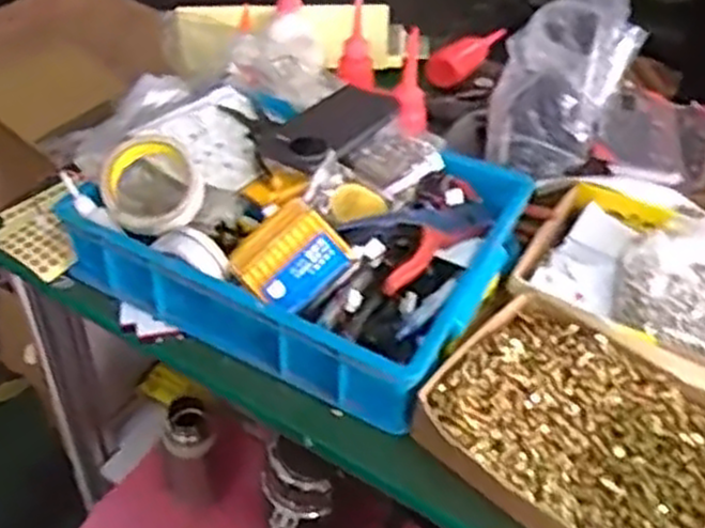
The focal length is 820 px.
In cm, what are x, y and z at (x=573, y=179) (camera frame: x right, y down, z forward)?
(22.0, -8.5, 83.2)

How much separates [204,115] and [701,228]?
1.601 feet

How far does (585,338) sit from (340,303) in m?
0.20

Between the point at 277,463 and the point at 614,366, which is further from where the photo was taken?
the point at 277,463

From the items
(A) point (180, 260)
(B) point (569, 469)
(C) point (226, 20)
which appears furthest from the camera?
(C) point (226, 20)

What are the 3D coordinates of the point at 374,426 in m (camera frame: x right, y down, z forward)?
(0.017, 0.133, 0.676)

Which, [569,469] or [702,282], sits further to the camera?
[702,282]

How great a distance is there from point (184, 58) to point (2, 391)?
3.078 ft

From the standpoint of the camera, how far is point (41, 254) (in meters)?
0.82

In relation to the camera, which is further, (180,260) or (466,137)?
(466,137)

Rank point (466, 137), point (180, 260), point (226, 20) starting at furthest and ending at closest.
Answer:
point (226, 20) > point (466, 137) > point (180, 260)

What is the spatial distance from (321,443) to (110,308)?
0.823ft

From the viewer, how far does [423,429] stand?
66.8 centimetres

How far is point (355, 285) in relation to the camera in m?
0.72

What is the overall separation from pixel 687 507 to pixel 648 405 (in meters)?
0.08

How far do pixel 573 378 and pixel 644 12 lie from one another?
4.464ft

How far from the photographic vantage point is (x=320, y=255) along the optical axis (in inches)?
27.41

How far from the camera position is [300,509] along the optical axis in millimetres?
843

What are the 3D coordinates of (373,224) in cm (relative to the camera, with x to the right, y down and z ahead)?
(1.8, -3.5, 73.2)

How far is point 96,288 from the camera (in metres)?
0.78

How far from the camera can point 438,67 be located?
1045mm

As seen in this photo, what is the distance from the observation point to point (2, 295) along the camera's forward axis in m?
1.31

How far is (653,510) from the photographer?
60.1cm
